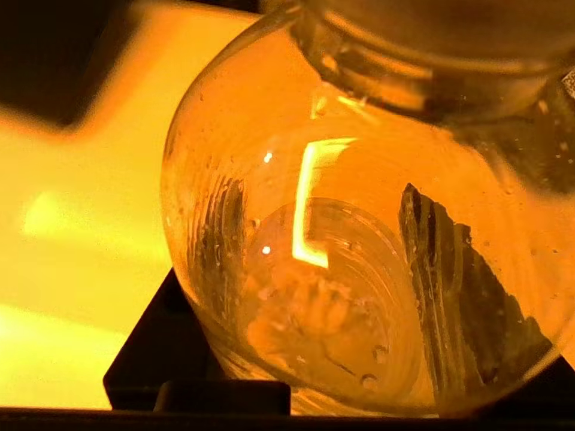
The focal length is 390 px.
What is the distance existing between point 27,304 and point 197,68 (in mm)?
167

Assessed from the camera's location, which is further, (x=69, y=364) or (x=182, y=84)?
(x=182, y=84)

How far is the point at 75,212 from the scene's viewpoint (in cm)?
21.9

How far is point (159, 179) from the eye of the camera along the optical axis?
227mm

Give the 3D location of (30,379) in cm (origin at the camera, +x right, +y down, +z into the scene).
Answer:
(-12.7, 8.1, 19.2)

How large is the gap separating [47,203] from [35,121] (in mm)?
54

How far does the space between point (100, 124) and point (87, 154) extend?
2.1 cm

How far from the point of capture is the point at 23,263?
209 mm

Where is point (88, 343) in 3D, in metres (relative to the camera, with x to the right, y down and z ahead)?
(-0.102, 0.065, 0.198)

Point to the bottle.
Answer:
[376,251]

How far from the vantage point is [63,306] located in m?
0.203

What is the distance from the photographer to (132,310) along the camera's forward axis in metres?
0.204

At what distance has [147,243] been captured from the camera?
0.705ft

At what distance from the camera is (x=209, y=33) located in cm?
25.4

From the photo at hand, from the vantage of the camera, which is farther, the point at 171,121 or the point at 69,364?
the point at 171,121

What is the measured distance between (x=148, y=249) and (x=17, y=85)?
0.451ft

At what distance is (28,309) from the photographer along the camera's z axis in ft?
0.663

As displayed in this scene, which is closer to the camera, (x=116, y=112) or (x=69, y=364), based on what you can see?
(x=69, y=364)
